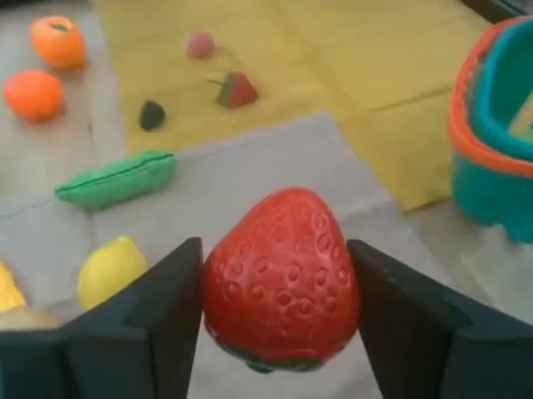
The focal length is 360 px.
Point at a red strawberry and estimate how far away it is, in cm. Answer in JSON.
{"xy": [278, 284], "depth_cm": 8.7}
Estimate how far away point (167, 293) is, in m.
0.070
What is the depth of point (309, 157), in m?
0.323
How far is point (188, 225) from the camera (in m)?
0.287
